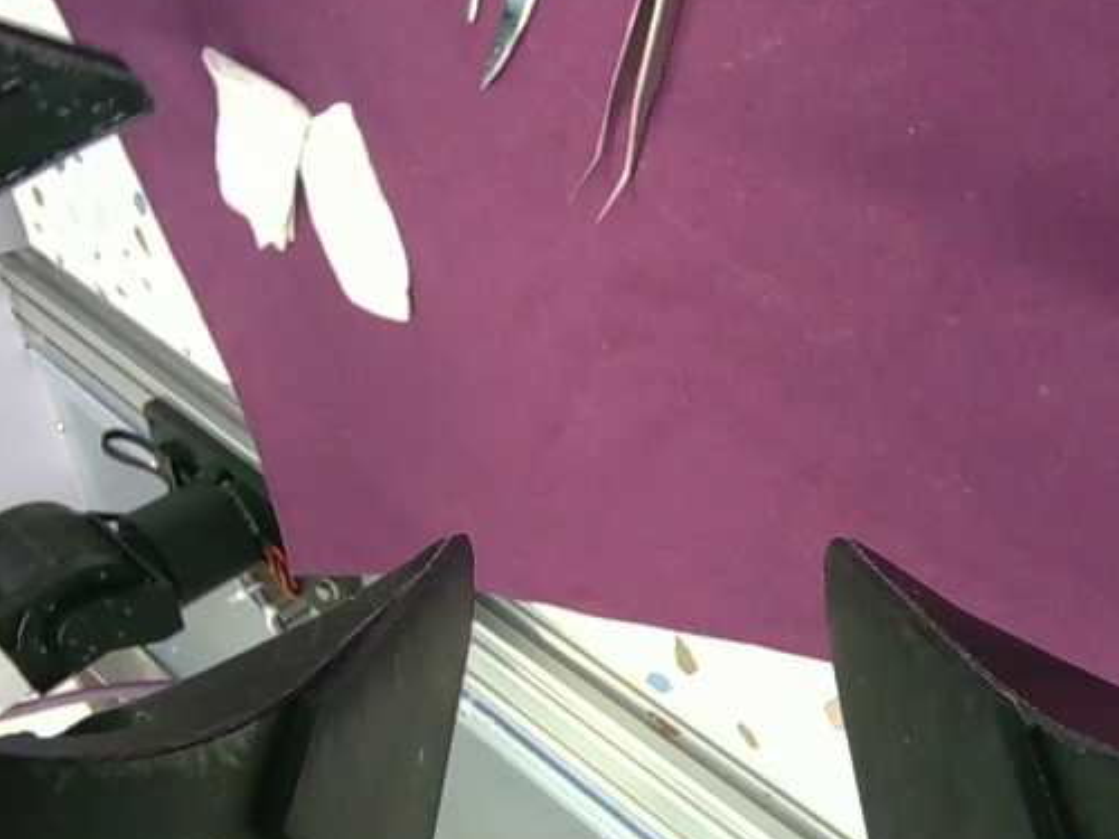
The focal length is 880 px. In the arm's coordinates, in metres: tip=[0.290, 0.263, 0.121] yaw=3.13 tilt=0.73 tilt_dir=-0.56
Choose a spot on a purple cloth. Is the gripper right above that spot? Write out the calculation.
Purple cloth: at (967, 280)
Spot straight below the gripper: (907, 354)
Gap right in the image ≈ 0.012 m
Gap up in the image ≈ 0.022 m
Image right, in the arm's axes = (cos(yaw), sin(yaw)) = (cos(3.13), sin(3.13)) = (-1.000, 0.012)
Image up, in the arm's axes = (-sin(yaw), cos(yaw)) = (-0.012, -1.000)
Move = gap right * image right + gap up * image up = 0.012 * (-1.000, 0.012) + 0.022 * (-0.012, -1.000) = (-0.012, -0.022) m
Target = tip + move = (0.290, 0.263) + (-0.012, -0.022) = (0.278, 0.241) m
Length of the move = sqrt((-0.012)^2 + (-0.022)^2) = 0.025 m
Lined up (within 0.02 m)? 0.025 >= 0.02, so no
